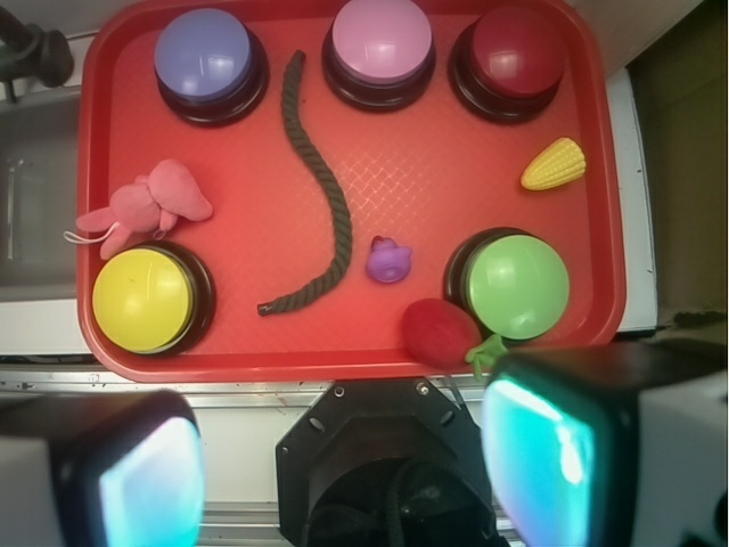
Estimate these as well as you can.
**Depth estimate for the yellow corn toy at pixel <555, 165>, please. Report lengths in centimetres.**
27.5cm

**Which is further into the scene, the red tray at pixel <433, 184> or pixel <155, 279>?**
The red tray at pixel <433, 184>

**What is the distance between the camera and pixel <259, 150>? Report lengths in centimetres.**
29.8cm

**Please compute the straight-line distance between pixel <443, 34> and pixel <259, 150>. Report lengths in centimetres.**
17.8cm

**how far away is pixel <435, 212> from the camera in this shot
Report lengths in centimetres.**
29.3cm

